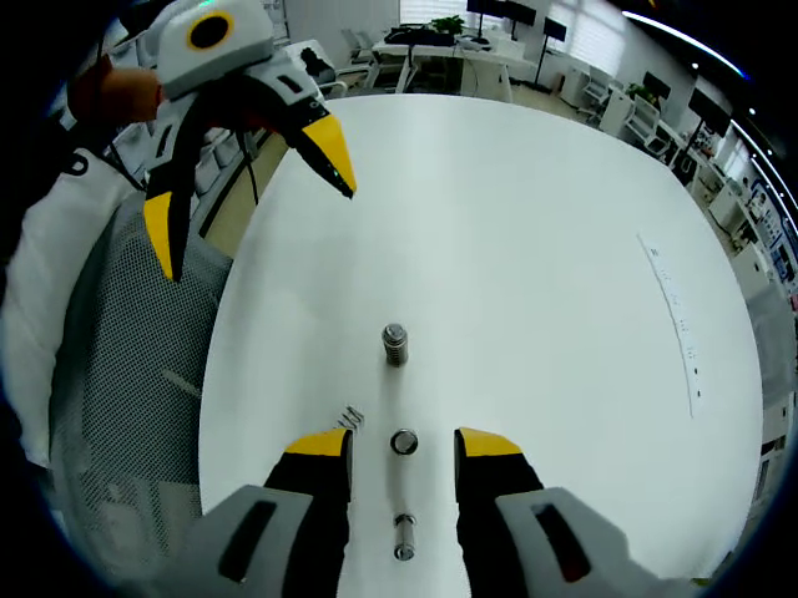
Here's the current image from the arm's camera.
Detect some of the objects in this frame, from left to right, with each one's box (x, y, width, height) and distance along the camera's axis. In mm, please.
- white office desk: [200, 95, 562, 503]; 242 mm
- metal spring: [338, 406, 26, 26]; 185 mm
- metal cylinder: [382, 323, 27, 43]; 157 mm
- metal cylinder: [390, 429, 29, 27]; 130 mm

